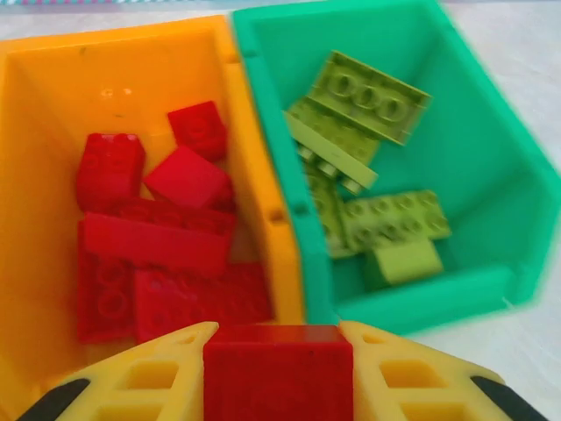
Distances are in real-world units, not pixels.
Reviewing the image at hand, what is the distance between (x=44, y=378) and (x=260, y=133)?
13.7 centimetres

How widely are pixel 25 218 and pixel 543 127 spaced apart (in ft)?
1.119

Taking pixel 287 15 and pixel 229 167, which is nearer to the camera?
pixel 287 15

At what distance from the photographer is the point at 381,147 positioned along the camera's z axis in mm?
241

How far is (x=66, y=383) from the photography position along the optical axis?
0.202 ft

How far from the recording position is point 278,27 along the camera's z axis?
0.188 m

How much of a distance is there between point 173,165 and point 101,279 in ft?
0.233

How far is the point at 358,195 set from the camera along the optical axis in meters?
0.224

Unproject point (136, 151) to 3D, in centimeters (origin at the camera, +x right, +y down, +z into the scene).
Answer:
(-8.6, -3.7, 21.1)

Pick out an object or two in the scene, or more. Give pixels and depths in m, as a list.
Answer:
- red brick (279, 378): 0.066 m

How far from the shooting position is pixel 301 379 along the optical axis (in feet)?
0.218

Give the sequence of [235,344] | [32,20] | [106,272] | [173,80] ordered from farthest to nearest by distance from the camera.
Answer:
[32,20]
[173,80]
[106,272]
[235,344]

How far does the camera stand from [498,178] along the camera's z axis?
0.170 meters

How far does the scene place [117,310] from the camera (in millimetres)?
170

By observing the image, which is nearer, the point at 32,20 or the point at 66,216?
the point at 66,216

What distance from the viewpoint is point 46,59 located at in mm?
171

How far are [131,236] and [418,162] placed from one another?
7.11 inches

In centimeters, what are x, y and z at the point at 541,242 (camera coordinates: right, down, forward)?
(12.2, 1.4, 15.6)
